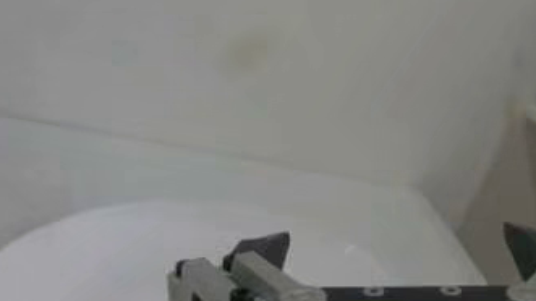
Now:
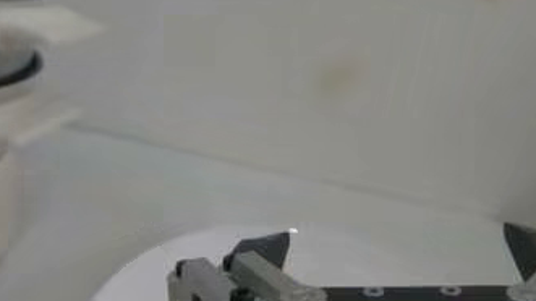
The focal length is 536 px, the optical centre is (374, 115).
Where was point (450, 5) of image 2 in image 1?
out of view
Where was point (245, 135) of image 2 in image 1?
[153, 113]
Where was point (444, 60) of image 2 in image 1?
[359, 31]
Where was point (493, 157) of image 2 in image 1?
[411, 128]
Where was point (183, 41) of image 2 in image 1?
[79, 14]
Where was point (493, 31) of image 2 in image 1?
[407, 1]
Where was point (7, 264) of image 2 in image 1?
out of view
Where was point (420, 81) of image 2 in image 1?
[335, 53]
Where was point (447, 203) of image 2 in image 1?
[367, 175]
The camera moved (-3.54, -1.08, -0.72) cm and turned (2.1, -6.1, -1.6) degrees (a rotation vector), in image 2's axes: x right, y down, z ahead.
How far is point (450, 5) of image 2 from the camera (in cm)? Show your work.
Same point in image 1: out of view, so can't triangulate
Depth by eye ≈ 69.1 cm
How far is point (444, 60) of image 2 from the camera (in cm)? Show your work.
Same point in image 1: (359, 31)
Lens distortion: small
With the camera's turn undone = (359, 31) rotated by (-2.1, 6.1, 1.6) degrees = (418, 51)
Shift in x = 418 - 444 = -26 px
Pixels from centre = 418 - 374 = 44 px
Depth = (focal length * move right - pixels from centre * move ahead) / shift = (536 * (-3.54) - 44 * (-0.72)) / (-26) = (-1897.44 - (-31.68)) / (-26) = -1865.76 / (-26) = 71.8 cm
